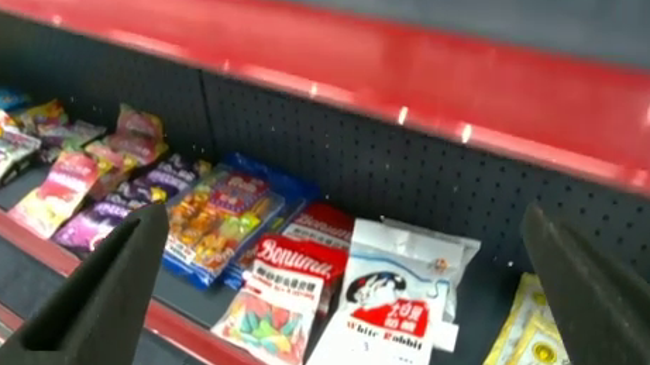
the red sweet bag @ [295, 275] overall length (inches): 6.5
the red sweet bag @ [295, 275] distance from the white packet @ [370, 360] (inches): 5.6
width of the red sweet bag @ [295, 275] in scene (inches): 4.1
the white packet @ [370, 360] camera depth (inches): 21.1
